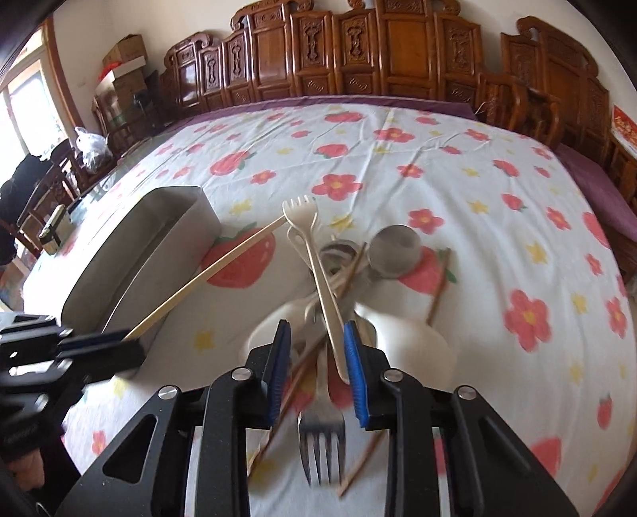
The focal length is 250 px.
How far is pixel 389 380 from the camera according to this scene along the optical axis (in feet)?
0.245

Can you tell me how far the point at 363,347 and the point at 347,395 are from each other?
0.203 feet

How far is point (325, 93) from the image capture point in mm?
989

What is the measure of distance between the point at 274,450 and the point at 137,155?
0.947 m

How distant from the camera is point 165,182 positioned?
38.3 centimetres

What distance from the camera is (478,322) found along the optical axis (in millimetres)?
152

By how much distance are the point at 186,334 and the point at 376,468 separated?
0.177m

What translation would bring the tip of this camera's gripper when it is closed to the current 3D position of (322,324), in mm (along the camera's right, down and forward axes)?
(3, 1, 31)

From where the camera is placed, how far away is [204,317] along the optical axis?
19.1cm

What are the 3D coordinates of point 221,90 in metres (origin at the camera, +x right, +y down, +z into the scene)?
(-0.589, -1.102, 1.138)

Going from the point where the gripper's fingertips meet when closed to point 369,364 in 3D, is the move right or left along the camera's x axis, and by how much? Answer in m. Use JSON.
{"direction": "right", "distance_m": 0.019}

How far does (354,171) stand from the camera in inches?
11.39

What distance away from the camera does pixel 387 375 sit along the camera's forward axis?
0.255 feet

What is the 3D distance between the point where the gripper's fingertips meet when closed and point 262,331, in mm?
44

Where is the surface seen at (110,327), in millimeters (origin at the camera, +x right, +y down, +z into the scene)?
(-159, 46, 135)

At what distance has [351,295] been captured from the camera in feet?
0.603

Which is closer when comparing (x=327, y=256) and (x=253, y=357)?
(x=253, y=357)

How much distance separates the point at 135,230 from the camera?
0.245 metres

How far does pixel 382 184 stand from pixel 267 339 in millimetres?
212

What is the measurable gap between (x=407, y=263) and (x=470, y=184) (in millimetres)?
168

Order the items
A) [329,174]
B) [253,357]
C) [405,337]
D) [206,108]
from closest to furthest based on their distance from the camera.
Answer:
1. [253,357]
2. [405,337]
3. [329,174]
4. [206,108]

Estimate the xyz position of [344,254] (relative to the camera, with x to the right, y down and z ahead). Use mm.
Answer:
(22, -11, 202)

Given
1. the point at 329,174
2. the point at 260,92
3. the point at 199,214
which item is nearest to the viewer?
the point at 199,214

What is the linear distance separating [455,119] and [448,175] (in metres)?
0.273

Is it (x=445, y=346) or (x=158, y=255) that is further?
(x=158, y=255)

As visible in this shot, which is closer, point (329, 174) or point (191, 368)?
point (191, 368)

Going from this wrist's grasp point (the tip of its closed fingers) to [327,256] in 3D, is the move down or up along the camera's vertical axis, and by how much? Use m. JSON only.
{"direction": "up", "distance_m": 0.047}
